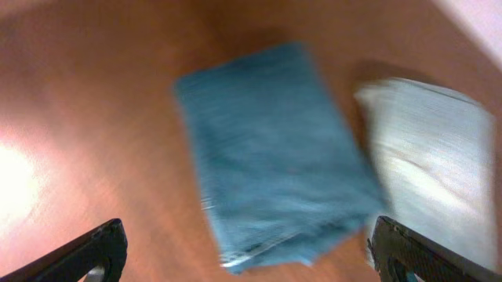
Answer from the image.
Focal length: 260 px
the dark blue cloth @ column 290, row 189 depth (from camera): 26 cm
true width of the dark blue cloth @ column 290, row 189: 18 cm
